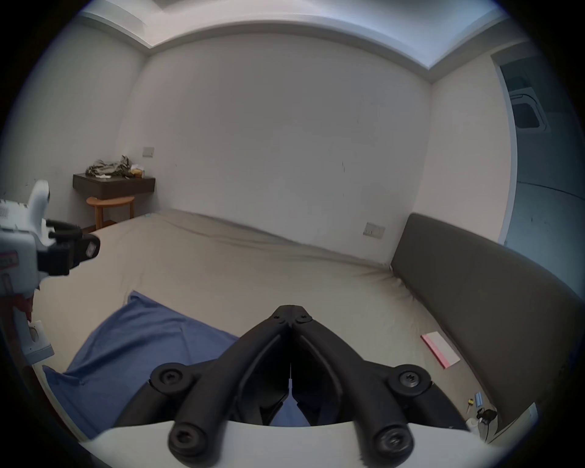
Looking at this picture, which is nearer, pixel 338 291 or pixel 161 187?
pixel 338 291

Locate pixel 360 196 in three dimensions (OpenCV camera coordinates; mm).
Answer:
(514, -289, 1225)

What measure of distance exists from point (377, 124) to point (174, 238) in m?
1.616

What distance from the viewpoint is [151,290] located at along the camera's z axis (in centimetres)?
45.0

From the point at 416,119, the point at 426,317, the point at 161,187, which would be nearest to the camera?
the point at 426,317

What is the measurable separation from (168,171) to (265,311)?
4.894 ft

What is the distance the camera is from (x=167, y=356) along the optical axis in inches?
10.66

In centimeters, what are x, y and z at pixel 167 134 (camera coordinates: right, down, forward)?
(-115.6, -91.7, 114.4)

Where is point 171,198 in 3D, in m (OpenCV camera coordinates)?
(-1.105, -0.326, 1.305)

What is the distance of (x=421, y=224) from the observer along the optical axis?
101.7cm

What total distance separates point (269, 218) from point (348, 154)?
2.530ft

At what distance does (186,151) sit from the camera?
1.189 m

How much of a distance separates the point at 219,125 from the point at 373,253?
1632 mm

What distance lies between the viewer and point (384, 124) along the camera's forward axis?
1.055 meters

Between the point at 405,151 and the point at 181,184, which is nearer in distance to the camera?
the point at 405,151

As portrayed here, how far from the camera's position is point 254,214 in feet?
4.273

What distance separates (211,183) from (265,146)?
0.521 metres

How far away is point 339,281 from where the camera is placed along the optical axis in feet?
2.975

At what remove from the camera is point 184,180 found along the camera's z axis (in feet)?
4.129

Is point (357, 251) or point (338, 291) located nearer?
point (338, 291)

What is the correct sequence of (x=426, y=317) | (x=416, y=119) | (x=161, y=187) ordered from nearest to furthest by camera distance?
(x=426, y=317), (x=416, y=119), (x=161, y=187)

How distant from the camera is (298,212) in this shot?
1.282 meters

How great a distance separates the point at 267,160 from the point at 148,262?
1.007 metres
